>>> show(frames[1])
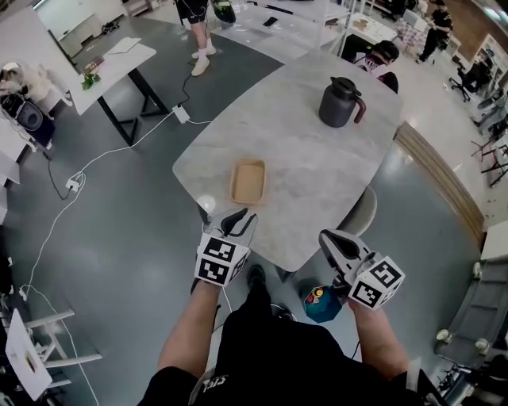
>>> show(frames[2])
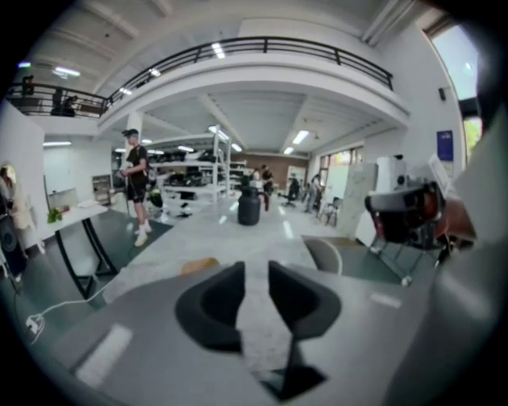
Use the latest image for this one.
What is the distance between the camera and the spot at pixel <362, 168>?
2.04 m

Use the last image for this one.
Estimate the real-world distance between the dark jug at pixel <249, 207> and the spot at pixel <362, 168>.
2.88 m

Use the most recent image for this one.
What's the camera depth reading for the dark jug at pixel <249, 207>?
0.64 m

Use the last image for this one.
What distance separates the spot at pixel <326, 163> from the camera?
5.15 m

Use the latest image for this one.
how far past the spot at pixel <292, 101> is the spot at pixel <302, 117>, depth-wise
0.59 m

